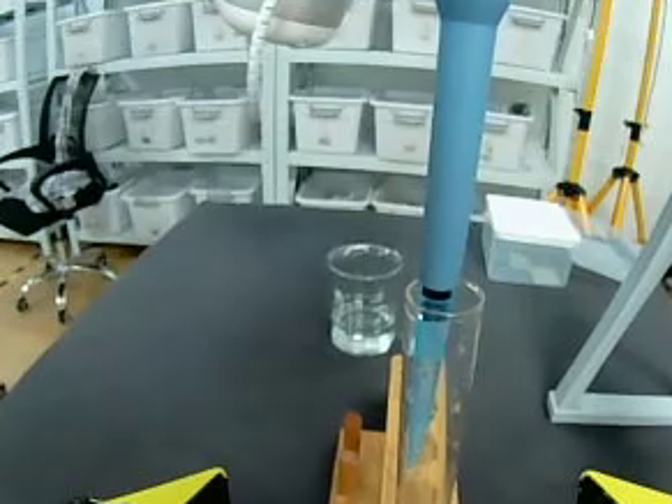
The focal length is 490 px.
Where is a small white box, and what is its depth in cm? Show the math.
Position in the image: (532, 239)
Edge pixels: (484, 237), (576, 247)
Size in the image = √((576 − 484)² + (247 − 237)²) = 93 px
True size ≈ 11.0 cm
Distance from the camera = focal length × true size / size in the image = 490 × 11.0 / 93 = 58.0 cm
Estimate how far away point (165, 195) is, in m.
1.933
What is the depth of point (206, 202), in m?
0.733
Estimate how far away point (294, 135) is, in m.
1.875
